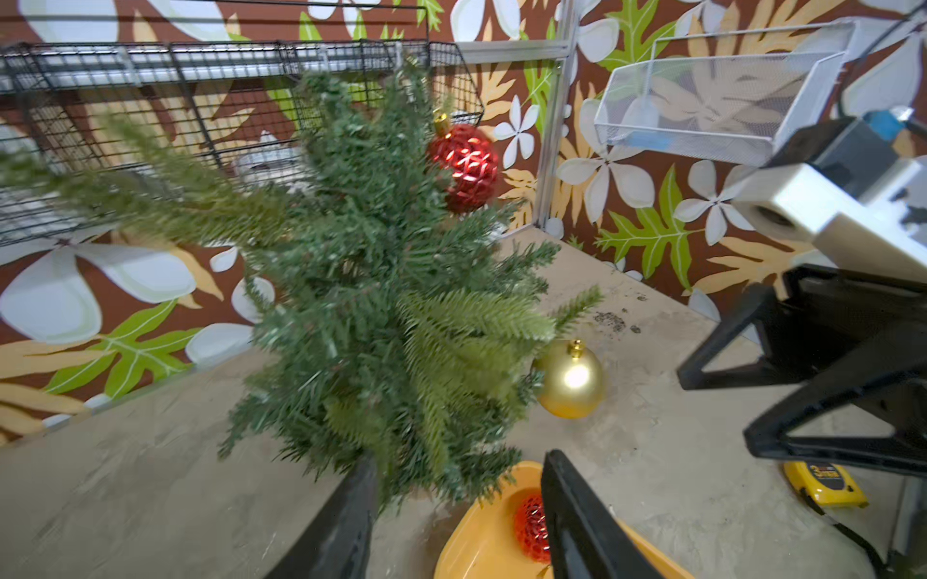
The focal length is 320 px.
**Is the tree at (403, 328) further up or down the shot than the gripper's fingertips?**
Up

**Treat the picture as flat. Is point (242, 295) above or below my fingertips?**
Above

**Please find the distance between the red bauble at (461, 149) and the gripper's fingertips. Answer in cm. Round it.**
Roughly 17 cm

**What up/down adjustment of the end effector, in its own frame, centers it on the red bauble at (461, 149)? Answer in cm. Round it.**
Up: 7 cm

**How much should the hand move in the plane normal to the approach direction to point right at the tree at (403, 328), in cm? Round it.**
Left: 4 cm, down: 3 cm

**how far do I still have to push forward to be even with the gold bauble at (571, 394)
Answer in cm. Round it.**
Roughly 12 cm

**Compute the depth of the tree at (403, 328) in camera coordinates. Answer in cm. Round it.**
Roughly 21 cm

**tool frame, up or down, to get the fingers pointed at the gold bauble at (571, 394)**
Down

